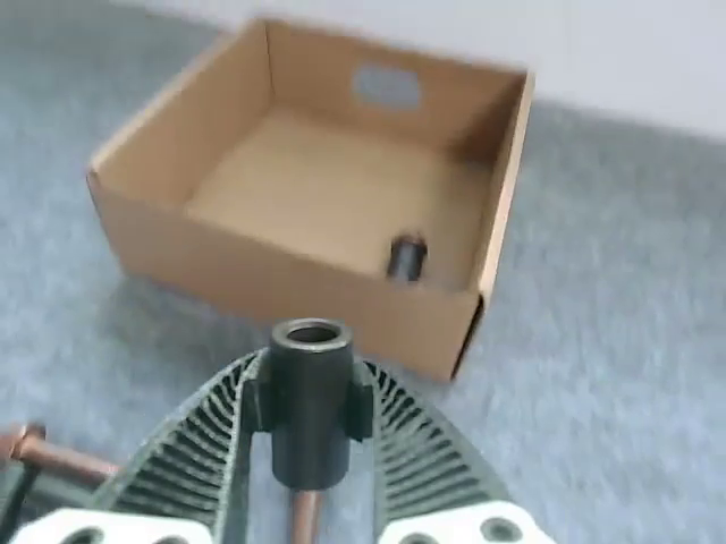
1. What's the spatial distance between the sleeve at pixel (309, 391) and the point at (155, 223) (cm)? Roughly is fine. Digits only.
15
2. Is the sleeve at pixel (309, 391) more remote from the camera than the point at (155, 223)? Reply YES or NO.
NO
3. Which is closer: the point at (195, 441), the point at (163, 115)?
point at (195, 441)
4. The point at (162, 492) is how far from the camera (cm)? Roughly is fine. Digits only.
8
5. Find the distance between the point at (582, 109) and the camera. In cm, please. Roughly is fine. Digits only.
43
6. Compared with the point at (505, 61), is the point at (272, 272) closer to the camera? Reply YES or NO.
YES
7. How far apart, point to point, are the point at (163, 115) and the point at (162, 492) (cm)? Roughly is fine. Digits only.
24
